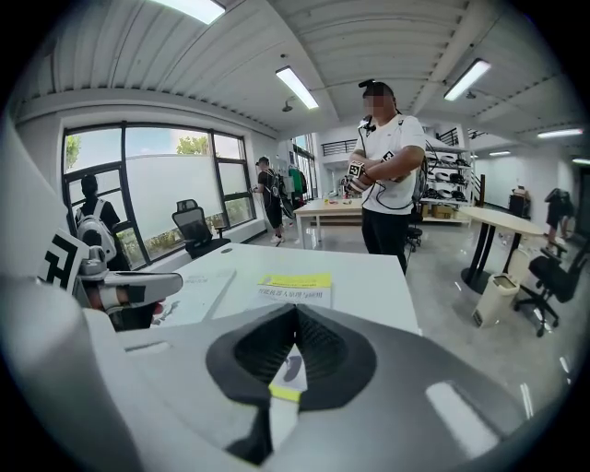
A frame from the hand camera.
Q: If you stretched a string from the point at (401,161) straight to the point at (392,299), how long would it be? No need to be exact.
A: 609 mm
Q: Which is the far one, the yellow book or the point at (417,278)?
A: The point at (417,278)
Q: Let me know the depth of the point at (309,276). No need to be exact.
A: 350 mm
